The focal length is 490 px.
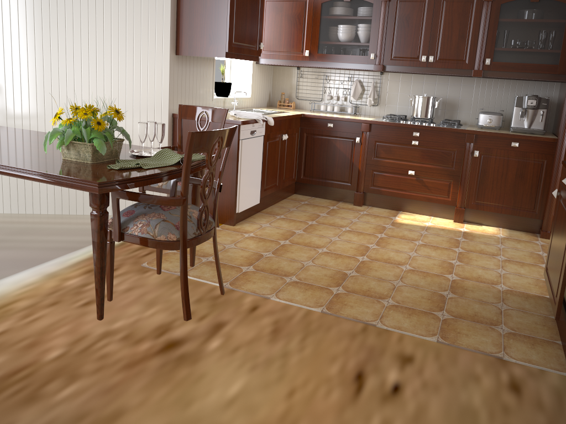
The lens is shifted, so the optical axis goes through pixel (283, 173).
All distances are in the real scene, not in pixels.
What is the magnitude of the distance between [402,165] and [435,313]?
6.77ft

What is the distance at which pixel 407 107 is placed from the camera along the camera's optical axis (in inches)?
192

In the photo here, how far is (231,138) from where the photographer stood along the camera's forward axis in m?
2.02

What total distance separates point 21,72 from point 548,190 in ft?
13.6

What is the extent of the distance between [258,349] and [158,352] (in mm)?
422

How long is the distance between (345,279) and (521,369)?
3.45 ft

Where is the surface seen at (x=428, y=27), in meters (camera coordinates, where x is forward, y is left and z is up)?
(4.25, -1.26, 1.27)

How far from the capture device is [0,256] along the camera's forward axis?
2899mm

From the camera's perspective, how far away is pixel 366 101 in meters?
5.03

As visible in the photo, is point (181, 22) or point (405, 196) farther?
point (405, 196)

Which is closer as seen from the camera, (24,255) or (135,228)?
(135,228)

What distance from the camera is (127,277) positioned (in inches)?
108

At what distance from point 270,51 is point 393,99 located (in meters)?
1.33

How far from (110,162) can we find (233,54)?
1.88 m

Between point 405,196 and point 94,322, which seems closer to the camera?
point 94,322

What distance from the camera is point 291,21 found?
4.73 metres

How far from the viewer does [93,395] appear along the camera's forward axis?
68.8 inches

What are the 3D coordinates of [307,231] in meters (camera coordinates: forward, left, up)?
(3.74, -0.18, -0.45)

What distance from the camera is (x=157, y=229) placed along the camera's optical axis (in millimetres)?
1874

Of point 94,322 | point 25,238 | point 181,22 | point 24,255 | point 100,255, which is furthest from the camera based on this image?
point 181,22

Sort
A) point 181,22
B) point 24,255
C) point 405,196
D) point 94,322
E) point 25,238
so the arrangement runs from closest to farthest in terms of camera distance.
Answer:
point 94,322 < point 24,255 < point 25,238 < point 181,22 < point 405,196

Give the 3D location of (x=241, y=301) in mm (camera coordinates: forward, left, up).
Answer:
(2542, 217, -668)

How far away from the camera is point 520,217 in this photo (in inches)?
161
